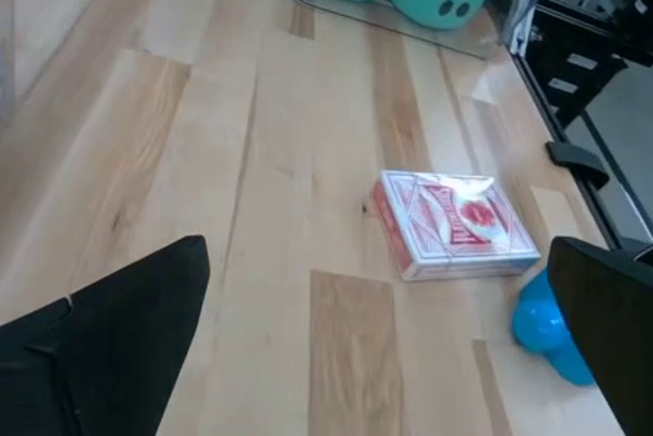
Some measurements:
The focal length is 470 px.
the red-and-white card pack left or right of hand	right
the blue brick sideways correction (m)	right: 0.098
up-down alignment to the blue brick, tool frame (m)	down: 0.101
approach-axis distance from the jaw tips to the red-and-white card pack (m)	0.157
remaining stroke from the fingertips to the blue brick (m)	0.109
